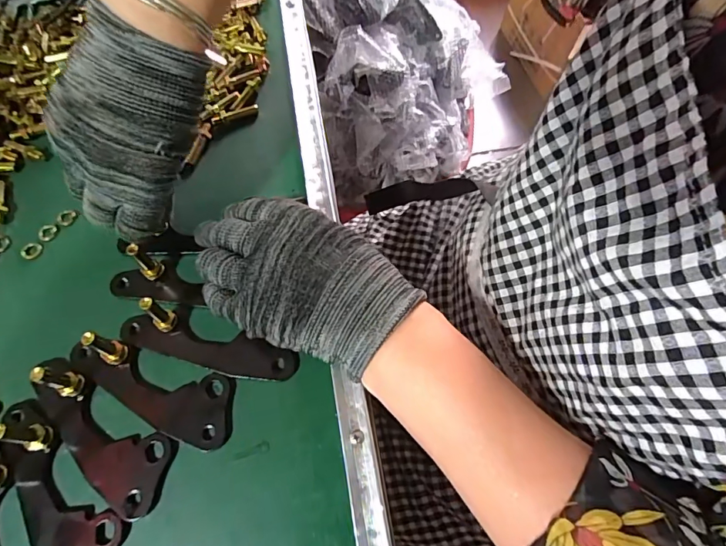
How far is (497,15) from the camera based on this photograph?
167.7 centimetres

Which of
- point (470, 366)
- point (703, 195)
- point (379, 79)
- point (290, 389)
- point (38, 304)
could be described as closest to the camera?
point (703, 195)

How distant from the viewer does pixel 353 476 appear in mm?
250

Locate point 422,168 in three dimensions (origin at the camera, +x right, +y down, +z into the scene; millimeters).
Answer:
(106, -188, 794)

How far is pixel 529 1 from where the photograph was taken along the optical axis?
130.2cm

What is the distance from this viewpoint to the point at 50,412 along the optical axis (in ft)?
0.850

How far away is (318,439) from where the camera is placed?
0.259 meters

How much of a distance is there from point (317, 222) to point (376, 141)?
533 millimetres

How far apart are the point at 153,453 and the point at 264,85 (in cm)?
28.8

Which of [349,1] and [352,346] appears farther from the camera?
[349,1]

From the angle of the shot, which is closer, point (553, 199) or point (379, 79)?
point (553, 199)

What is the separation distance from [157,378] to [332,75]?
0.595 m

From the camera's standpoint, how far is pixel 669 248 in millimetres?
162

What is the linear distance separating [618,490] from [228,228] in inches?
9.23

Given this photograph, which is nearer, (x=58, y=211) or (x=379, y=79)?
(x=58, y=211)

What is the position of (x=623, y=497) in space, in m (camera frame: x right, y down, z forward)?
(0.114, 0.098, 0.203)

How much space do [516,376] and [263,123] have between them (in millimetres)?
272

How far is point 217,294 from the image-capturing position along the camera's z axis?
249mm

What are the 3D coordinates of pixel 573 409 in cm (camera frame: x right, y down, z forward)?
(11.4, 7.4, 24.7)

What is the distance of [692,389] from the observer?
169 mm

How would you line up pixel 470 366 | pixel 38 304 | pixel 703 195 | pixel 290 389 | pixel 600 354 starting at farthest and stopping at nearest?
pixel 38 304 → pixel 290 389 → pixel 470 366 → pixel 600 354 → pixel 703 195

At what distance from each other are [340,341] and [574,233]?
12.9 centimetres

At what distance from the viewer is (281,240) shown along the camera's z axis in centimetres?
23.7
